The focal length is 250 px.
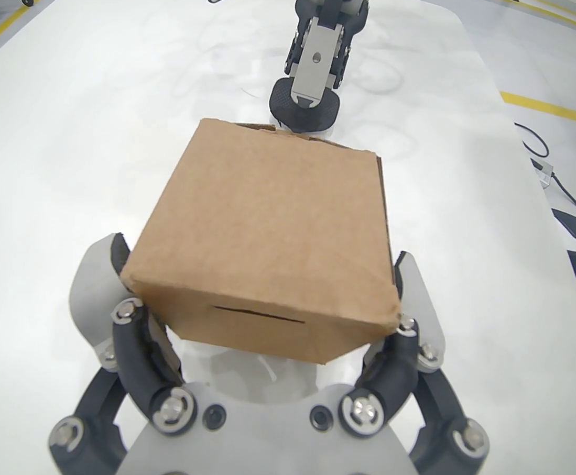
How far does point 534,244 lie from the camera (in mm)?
211

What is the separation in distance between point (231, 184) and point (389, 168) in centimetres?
17.5

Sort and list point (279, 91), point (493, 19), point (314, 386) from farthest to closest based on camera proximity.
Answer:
point (493, 19) > point (279, 91) > point (314, 386)

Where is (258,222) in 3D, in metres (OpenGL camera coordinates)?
(-0.010, 0.005, -0.086)

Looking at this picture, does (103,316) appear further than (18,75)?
No

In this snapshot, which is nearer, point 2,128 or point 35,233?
point 35,233

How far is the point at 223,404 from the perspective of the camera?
59 millimetres

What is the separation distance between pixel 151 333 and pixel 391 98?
1.007 feet

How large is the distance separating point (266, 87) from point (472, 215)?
221 mm

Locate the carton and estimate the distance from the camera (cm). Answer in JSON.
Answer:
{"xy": [269, 232], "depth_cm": 8.4}

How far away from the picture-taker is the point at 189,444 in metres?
0.05

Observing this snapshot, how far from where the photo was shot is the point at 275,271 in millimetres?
78

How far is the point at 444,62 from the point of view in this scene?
32.9 cm

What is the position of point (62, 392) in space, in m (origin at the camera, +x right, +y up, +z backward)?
(-0.117, -0.081, -0.114)

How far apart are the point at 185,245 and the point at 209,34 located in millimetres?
313

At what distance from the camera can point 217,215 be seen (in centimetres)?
8.5

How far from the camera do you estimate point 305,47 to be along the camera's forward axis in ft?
0.55

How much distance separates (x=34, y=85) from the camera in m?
0.21
